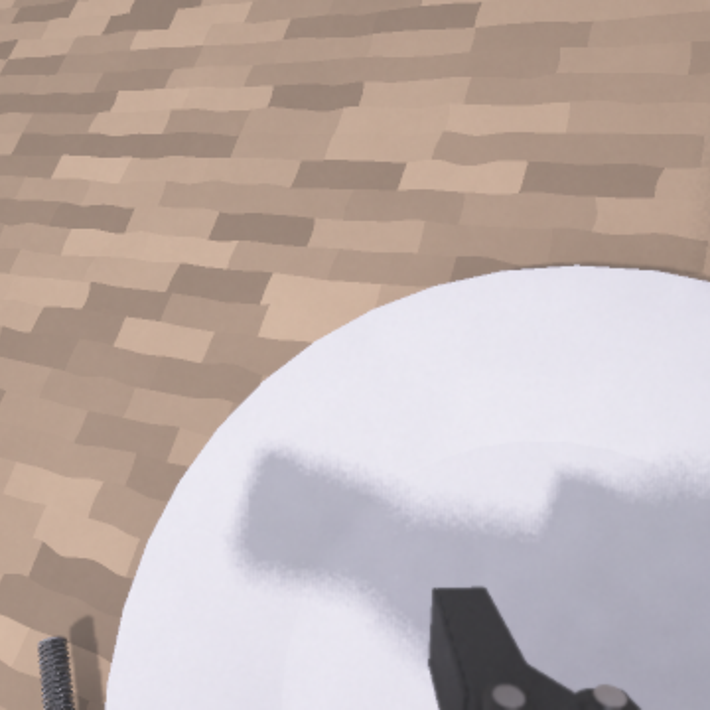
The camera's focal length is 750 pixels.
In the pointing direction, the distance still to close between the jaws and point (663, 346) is 84mm.
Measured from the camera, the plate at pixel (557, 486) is 216mm away.
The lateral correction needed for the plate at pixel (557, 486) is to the right.
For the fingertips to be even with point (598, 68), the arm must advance 178mm.
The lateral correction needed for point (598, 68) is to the right.
